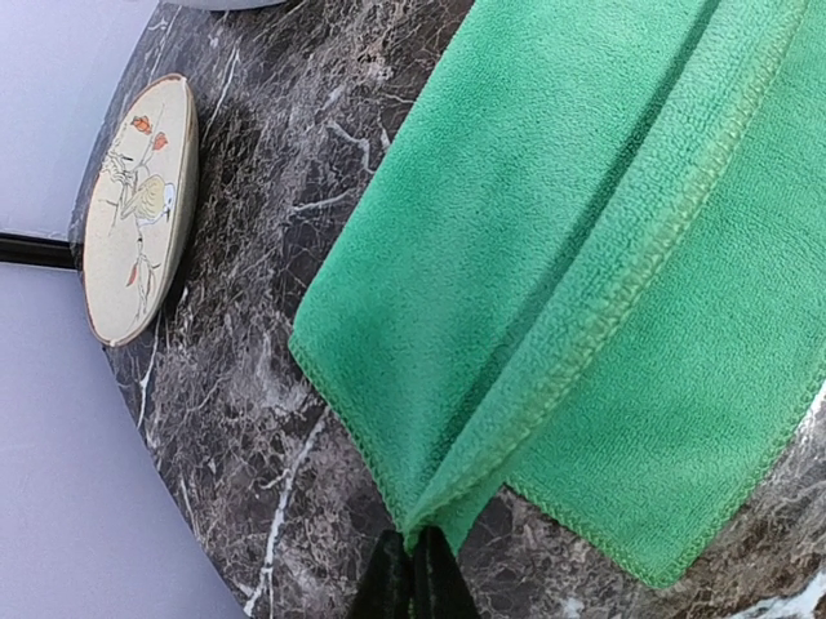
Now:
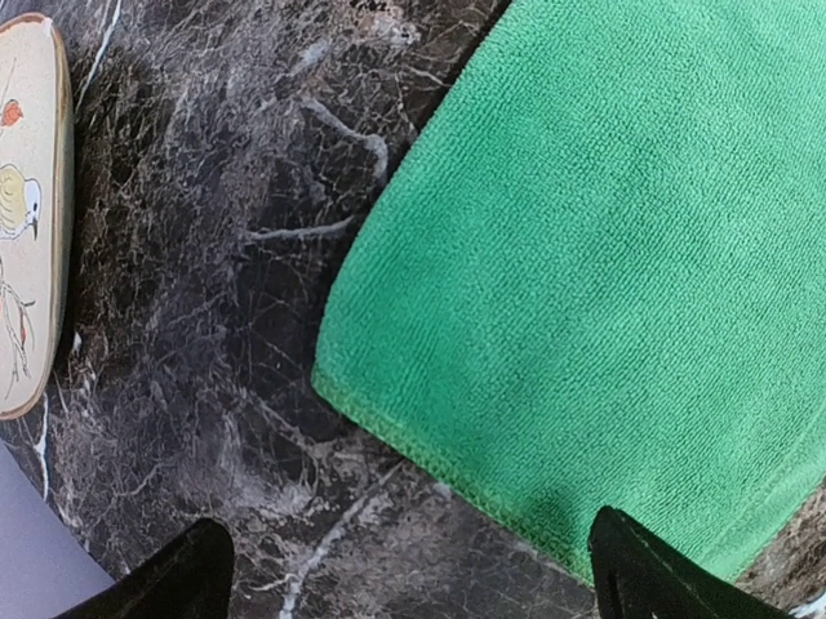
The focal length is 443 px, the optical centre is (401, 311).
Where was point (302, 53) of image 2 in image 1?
[330, 94]
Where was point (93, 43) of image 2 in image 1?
[216, 95]
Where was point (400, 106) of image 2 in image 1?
[378, 119]
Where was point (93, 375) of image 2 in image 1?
[191, 317]
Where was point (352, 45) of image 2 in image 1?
[356, 86]
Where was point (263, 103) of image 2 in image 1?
[308, 127]
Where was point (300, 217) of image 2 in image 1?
[320, 194]
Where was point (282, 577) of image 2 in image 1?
[281, 473]
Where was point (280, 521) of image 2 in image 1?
[286, 418]
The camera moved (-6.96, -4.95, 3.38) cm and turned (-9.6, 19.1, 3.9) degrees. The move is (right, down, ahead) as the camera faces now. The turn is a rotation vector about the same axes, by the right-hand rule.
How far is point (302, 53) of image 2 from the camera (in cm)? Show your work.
Same point in image 1: (330, 94)
Lens distortion: too large to triangulate
Estimated depth ≈ 11.6 cm
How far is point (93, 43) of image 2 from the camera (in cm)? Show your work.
Same point in image 1: (216, 95)
Lens distortion: too large to triangulate
Estimated depth ≈ 13.9 cm
